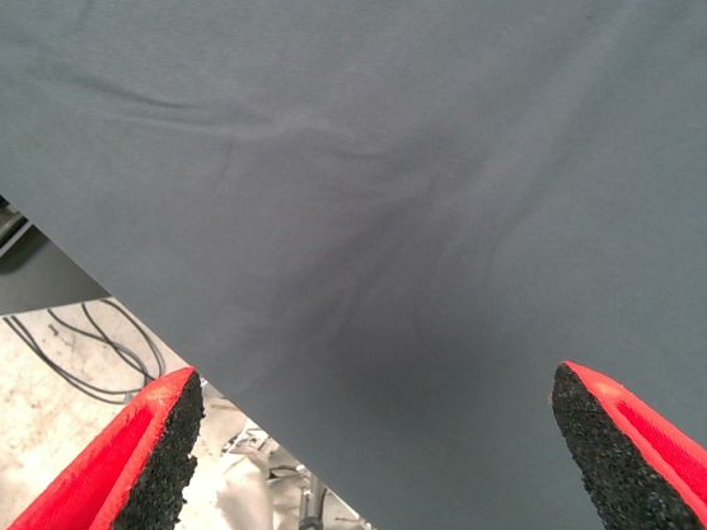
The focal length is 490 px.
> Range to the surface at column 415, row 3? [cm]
18
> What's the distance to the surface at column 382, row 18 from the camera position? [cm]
18
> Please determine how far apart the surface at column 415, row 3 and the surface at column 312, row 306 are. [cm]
13
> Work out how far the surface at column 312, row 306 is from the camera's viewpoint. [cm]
23
